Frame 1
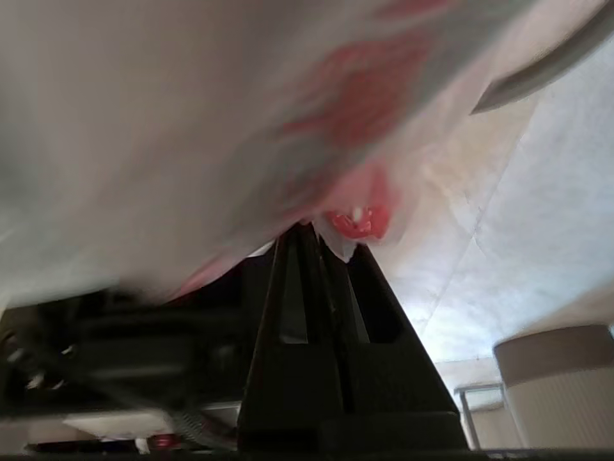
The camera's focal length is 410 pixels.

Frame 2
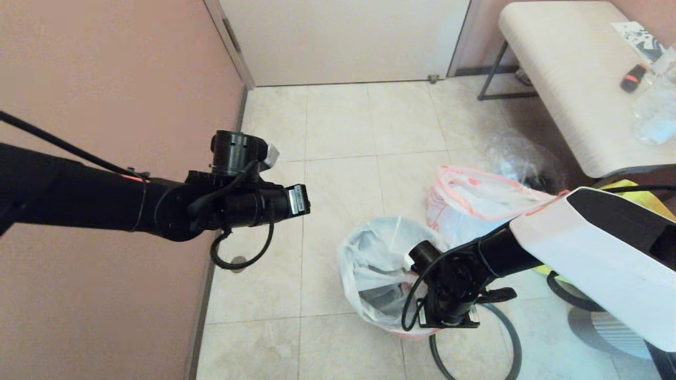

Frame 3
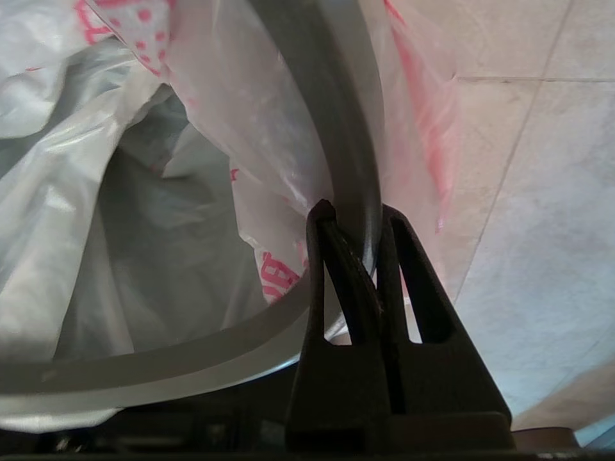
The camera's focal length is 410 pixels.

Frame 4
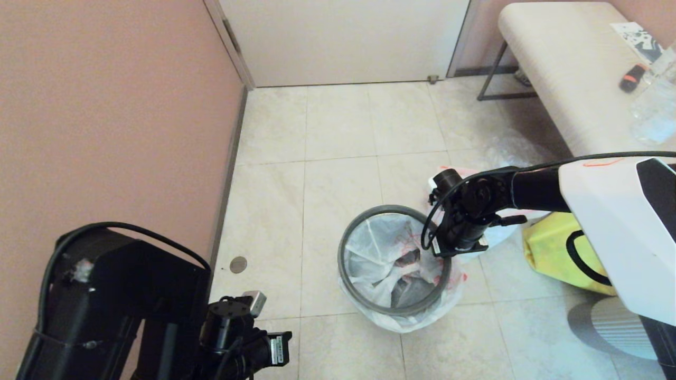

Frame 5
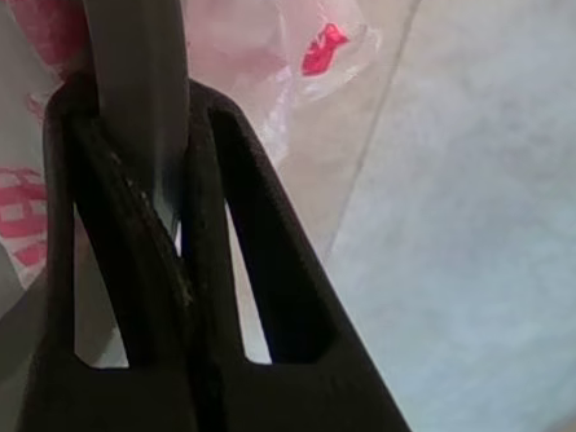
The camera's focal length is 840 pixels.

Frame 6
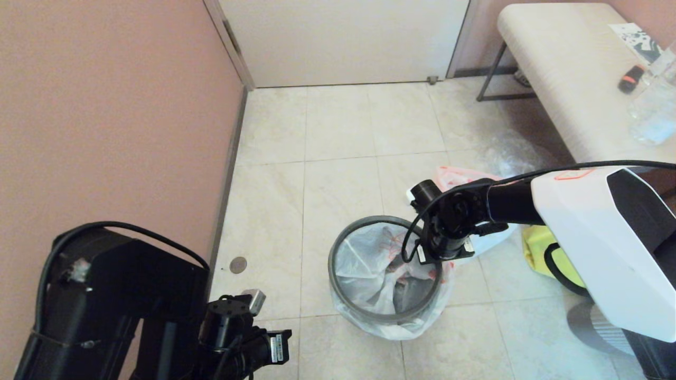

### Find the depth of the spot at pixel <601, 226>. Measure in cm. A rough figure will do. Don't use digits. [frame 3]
Fifty-one centimetres

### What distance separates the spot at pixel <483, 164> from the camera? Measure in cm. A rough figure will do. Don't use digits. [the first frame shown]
Fifty centimetres

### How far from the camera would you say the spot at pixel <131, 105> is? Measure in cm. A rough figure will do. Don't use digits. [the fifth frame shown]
Eleven centimetres

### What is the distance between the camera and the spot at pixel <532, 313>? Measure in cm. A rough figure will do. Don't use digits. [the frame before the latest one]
Seventy-nine centimetres

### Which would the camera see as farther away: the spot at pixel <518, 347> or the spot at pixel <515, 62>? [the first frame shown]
The spot at pixel <518, 347>

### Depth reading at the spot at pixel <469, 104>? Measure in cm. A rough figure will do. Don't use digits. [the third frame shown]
Forty centimetres

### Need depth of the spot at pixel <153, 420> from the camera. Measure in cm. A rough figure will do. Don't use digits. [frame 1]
Thirty-two centimetres

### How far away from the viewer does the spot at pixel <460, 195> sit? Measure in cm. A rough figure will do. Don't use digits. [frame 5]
Sixty-four centimetres

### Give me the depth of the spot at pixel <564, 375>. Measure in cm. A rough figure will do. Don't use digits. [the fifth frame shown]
Eighty-nine centimetres

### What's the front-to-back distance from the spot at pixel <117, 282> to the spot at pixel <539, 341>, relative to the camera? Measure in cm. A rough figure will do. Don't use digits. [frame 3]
Forty-eight centimetres

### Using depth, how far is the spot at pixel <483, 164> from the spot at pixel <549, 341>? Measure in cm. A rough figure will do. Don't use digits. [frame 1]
Sixty-seven centimetres

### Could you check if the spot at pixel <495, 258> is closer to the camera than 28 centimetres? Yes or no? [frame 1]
No

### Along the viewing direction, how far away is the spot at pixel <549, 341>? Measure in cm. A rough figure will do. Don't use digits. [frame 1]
Ninety-seven centimetres

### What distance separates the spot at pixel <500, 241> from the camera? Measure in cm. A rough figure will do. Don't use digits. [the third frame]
Fifty-four centimetres

